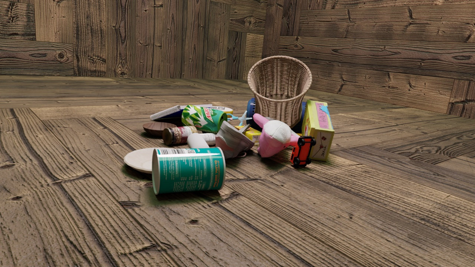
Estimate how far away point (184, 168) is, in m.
0.710
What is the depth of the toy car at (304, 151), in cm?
99.0
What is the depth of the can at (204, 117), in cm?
118.3
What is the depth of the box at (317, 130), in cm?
114.5
